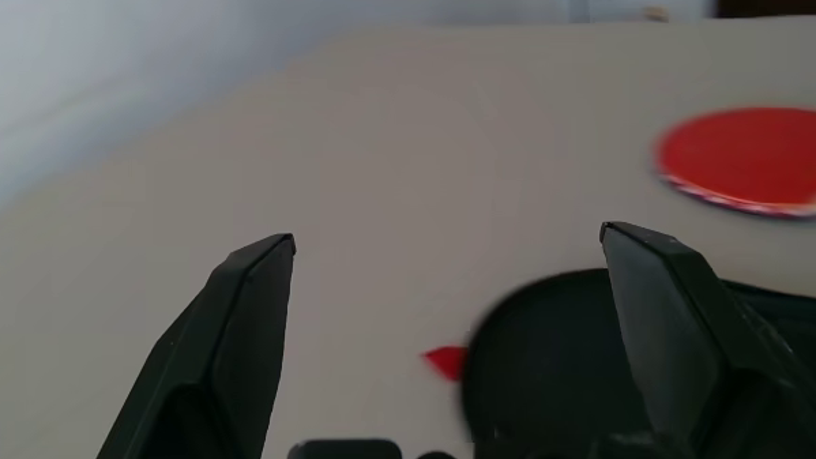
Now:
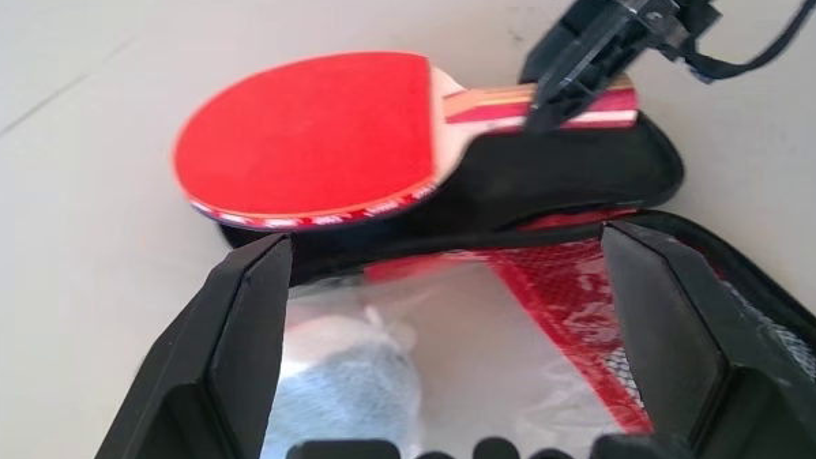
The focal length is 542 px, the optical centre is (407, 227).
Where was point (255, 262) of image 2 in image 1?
on the gripper
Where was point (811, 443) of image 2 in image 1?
on the gripper
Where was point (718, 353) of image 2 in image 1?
on the gripper
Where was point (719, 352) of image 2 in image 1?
on the gripper
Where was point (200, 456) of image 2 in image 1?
on the gripper
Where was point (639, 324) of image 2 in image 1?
on the gripper
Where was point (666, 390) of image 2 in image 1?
on the gripper
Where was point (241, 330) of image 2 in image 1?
on the gripper
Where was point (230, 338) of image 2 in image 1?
on the gripper
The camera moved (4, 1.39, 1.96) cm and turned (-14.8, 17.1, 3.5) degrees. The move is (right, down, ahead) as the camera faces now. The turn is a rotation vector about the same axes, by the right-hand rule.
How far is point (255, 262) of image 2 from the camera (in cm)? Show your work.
In image 1: it moves with the camera, so can't triangulate
Estimated depth ≈ 10.8 cm
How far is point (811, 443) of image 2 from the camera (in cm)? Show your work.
In image 1: it moves with the camera, so can't triangulate
Estimated depth ≈ 6.7 cm
